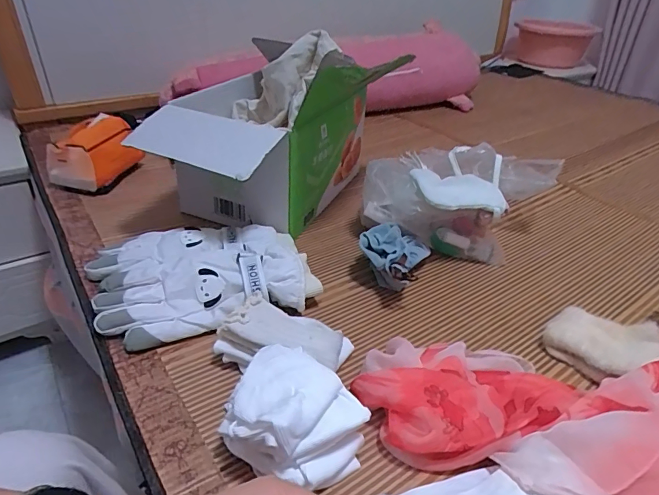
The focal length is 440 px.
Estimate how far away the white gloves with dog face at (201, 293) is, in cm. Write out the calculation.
Opposite edges: (92, 307), (306, 256)
Real size ≈ 28.1 cm
Size in the image = √((306 - 92)² + (307 - 256)²) = 220 px
Distance = focal length × real size / size in the image = 440 × 28.1 / 220 = 56.2 cm
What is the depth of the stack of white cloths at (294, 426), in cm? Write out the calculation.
Opposite edges: (237, 382), (360, 467)
Real size ≈ 12.6 cm
Size in the image = √((360 - 237)² + (467 - 382)²) = 150 px
Distance = focal length × real size / size in the image = 440 × 12.6 / 150 = 37.0 cm
